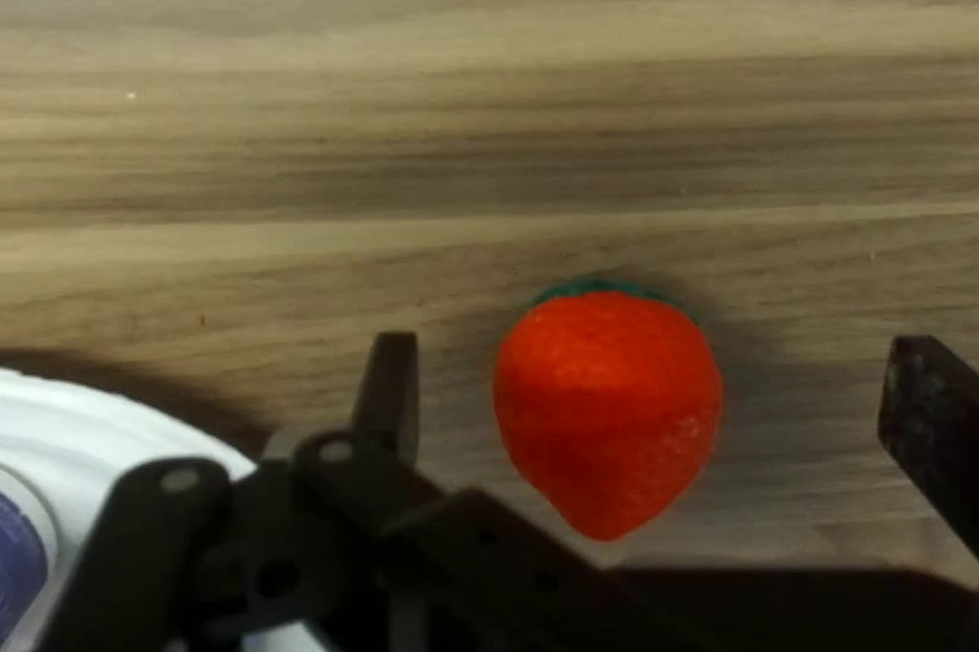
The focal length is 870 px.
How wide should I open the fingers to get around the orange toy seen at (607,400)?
4.5 cm
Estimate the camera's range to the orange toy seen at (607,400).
15.5 cm
